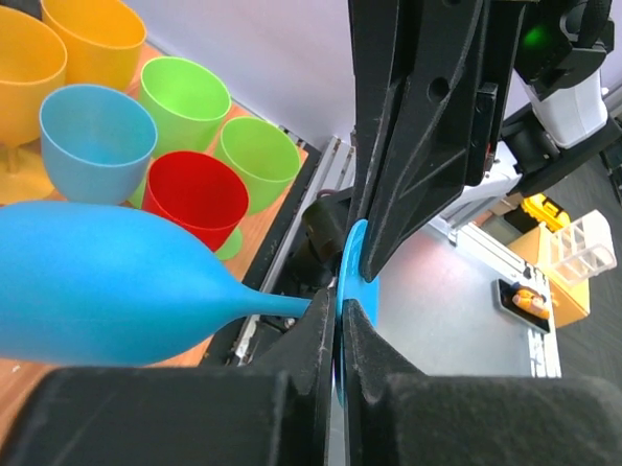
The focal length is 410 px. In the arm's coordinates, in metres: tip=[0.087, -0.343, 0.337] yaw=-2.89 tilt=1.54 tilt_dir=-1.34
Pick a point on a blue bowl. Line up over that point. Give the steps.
Blue bowl: pixel (98, 133)
Going straight down, the gripper lands at: (163, 457)
Offset right in the picture: about -0.146 m
Offset up in the picture: about 0.228 m
Picture right, in the arm's axes = (cos(yaw), sin(yaw)) = (cos(-2.89), sin(-2.89)) = (-0.969, -0.249)
Picture up, in the arm's axes = (-sin(yaw), cos(yaw)) = (0.249, -0.969)
Move = offset right * picture right + offset up * picture up = -0.146 * (-0.969, -0.249) + 0.228 * (0.249, -0.969) = (0.198, -0.185) m
Target = tip + move = (0.087, -0.343) + (0.198, -0.185) = (0.285, -0.528) m
Distance to move = sqrt(0.198^2 + (-0.185)^2) = 0.271 m
Lined up before the move (within 0.02 m)? 0.271 >= 0.02, so no
